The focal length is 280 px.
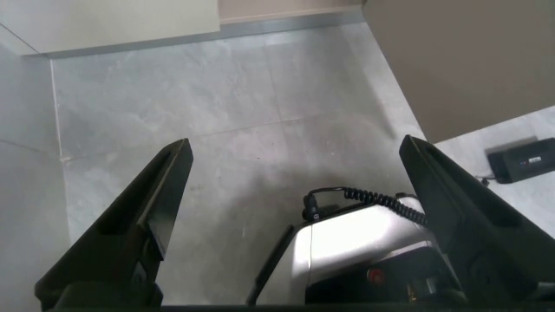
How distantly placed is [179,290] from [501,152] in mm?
959

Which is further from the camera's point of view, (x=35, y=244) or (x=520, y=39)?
(x=35, y=244)

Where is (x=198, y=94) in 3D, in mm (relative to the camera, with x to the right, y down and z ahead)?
(-207, -173, 742)

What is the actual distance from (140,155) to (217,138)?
7.57 inches

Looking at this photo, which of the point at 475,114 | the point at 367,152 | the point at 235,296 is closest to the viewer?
the point at 475,114

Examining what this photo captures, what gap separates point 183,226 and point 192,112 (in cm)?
29.2

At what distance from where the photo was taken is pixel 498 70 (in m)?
0.449

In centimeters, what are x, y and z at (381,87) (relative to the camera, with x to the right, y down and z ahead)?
(31.5, -21.5, 83.4)

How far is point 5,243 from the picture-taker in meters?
0.472

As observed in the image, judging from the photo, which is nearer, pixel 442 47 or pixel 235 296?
pixel 442 47

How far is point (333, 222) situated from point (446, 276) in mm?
217

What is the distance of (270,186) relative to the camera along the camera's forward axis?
72.9cm

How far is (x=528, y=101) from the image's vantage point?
419 mm

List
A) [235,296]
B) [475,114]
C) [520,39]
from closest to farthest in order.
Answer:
[520,39]
[475,114]
[235,296]

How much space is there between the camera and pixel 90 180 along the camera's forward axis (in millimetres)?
669

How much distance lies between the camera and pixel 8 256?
473 mm

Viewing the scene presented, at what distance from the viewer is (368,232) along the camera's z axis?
1.655 ft

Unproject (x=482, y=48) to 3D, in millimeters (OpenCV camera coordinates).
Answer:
(348, -187, 465)

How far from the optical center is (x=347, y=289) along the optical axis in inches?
19.15

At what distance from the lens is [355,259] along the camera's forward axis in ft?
1.655

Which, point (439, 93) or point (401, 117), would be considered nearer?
point (439, 93)

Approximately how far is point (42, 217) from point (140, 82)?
374 mm

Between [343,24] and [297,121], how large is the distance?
35.1cm
